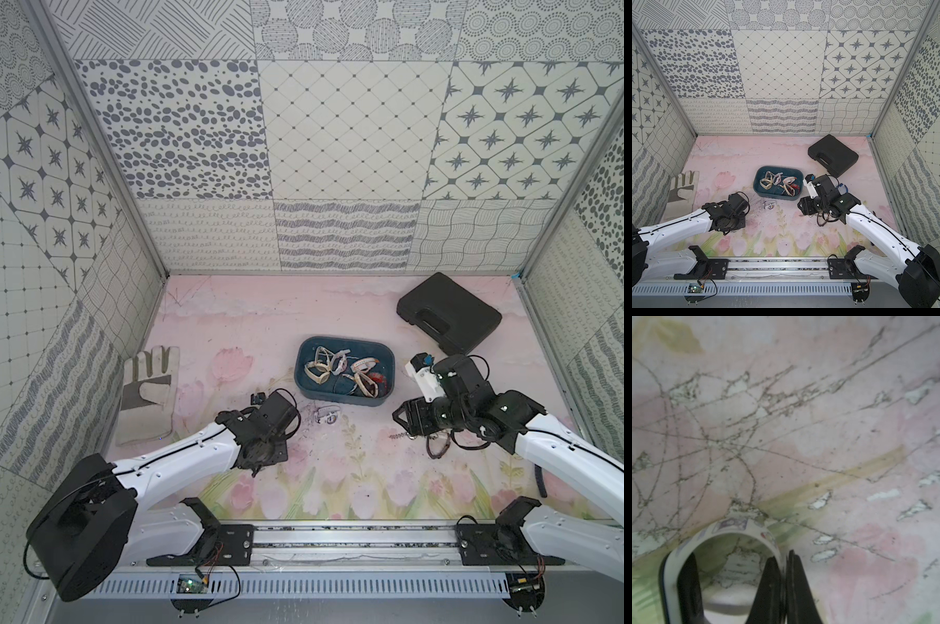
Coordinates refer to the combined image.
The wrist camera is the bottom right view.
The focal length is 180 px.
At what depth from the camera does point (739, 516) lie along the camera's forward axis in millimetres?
96

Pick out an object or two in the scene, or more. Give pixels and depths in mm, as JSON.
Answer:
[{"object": "watch", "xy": [728, 532], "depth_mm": 89}]

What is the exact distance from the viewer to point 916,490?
4.05 inches

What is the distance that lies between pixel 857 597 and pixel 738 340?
148mm

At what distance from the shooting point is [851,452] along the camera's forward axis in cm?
9.5

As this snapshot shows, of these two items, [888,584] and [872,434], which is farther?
[888,584]

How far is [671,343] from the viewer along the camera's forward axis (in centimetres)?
7.6

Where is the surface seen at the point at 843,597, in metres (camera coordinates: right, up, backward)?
(0.035, -0.073, -0.113)

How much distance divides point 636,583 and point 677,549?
4.1 cm

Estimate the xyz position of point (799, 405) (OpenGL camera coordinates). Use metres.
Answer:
(0.007, 0.030, -0.087)

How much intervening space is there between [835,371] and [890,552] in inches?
3.96

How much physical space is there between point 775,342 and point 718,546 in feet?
0.33

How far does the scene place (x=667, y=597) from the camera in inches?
3.13

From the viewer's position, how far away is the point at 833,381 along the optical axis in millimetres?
86

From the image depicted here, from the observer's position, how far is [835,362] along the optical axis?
85 mm

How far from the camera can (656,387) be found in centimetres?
8.0

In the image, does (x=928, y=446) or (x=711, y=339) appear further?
(x=928, y=446)
